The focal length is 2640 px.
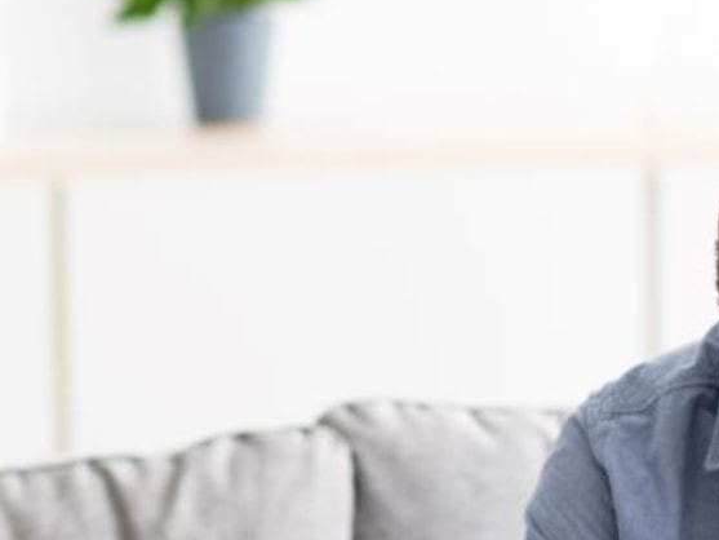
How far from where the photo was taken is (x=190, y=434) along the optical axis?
3290 millimetres

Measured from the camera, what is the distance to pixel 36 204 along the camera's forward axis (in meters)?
3.18

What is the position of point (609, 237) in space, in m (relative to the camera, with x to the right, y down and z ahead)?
(0.32, -0.04, 3.33)

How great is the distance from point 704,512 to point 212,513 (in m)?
0.44

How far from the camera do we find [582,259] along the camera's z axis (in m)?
3.33

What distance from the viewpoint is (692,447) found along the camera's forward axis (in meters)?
2.01

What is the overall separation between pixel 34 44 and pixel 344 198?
57 centimetres

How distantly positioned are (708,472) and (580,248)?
1351 mm

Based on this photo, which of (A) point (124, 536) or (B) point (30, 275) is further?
(B) point (30, 275)

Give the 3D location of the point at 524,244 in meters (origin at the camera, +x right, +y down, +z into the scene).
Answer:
(0.21, -0.03, 3.31)

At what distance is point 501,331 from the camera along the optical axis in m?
3.32

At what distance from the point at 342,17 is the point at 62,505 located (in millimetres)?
1586

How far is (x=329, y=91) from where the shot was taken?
3.67 meters

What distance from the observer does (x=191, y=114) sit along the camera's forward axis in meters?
3.50

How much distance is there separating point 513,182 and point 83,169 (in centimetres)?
53

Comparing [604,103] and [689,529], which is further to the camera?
[604,103]

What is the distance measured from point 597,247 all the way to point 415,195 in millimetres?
245

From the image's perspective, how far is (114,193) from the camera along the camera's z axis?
10.5 feet

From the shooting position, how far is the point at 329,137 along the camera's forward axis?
335cm

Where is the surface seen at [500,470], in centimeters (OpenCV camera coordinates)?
(12, 17, 226)
